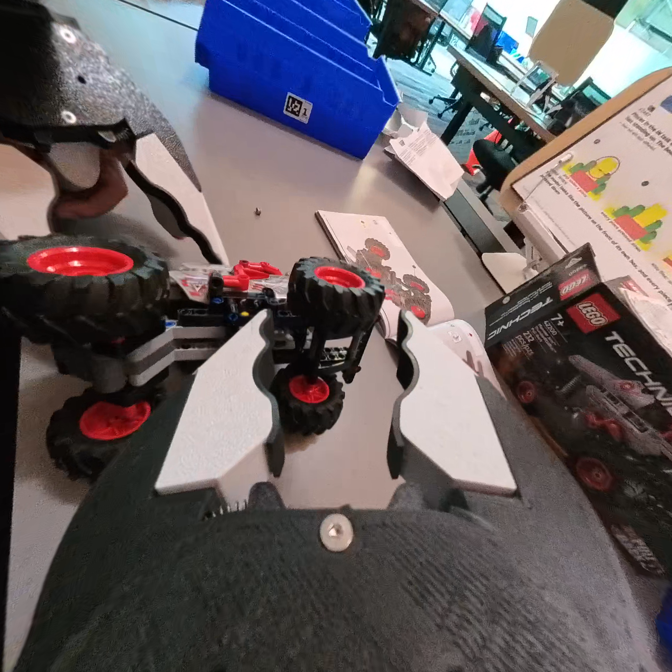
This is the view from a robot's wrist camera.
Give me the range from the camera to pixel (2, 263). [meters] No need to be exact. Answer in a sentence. By my estimate, pixel (2, 263) is 0.10 meters from the camera.
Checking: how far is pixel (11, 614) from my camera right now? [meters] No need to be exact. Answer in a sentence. Seen from the camera, pixel (11, 614) lies at a depth of 0.13 meters.
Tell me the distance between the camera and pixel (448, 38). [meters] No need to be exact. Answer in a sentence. Relative to the camera, pixel (448, 38) sits at a depth of 4.79 meters.
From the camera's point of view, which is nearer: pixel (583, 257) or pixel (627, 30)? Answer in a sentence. In this photo, of pixel (583, 257) and pixel (627, 30), the one closer to the camera is pixel (583, 257).
